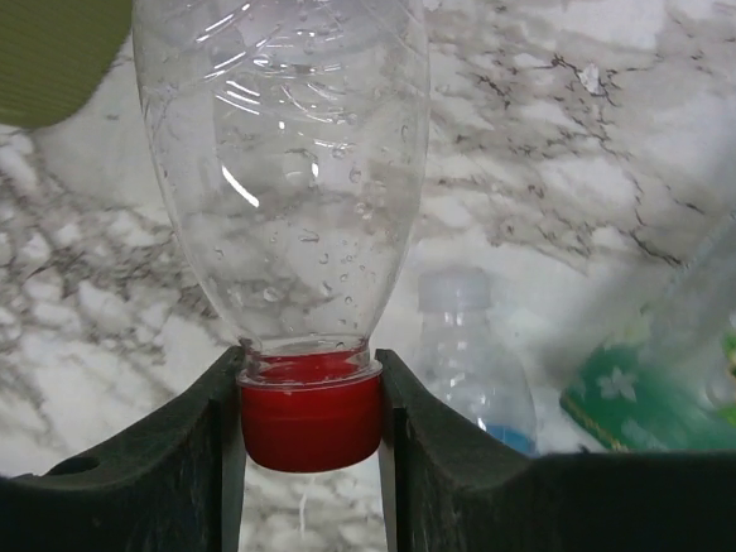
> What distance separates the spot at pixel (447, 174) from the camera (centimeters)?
The distance from the camera to the spot at pixel (447, 174) is 27.2 cm.
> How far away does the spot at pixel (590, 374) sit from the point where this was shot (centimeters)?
The spot at pixel (590, 374) is at a depth of 22.4 cm.
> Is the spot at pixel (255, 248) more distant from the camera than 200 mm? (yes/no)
No
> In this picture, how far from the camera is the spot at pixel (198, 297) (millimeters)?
Measured from the camera, the spot at pixel (198, 297) is 299 mm away.
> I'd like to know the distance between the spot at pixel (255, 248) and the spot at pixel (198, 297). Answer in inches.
A string stretched from the spot at pixel (255, 248) to the spot at pixel (198, 297) would measure 7.3 in.
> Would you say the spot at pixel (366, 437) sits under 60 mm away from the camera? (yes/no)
No
